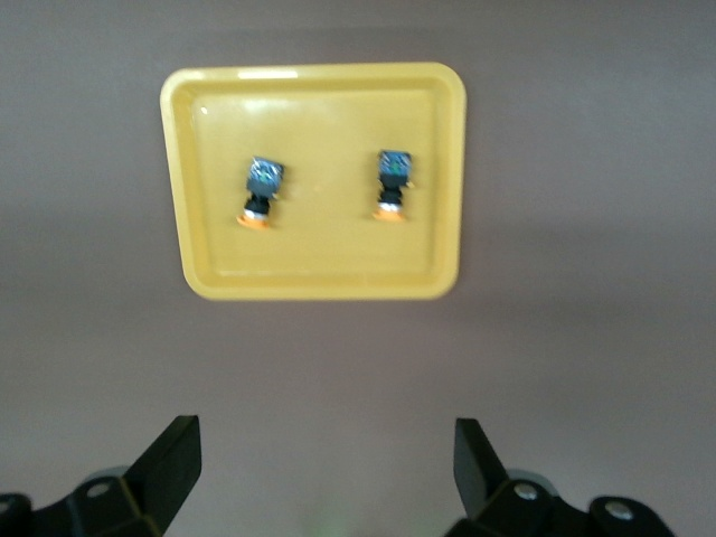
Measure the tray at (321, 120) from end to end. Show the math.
Actual size ≈ 33.7 cm
Opposite edges: (171, 183), (461, 180)
Apparent size = √((461 − 171)² + (183 − 180)²) = 290 px
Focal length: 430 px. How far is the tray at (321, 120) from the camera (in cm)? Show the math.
Distance = focal length × actual size ÷ apparent size = 430 × 33.7 ÷ 290 = 50.0 cm
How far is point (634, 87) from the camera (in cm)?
48.0
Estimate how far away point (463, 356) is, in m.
0.580
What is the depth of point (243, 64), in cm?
48.8
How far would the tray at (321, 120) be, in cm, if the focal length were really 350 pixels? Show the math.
Distance = focal length × actual size ÷ apparent size = 350 × 33.7 ÷ 290 = 40.7 cm
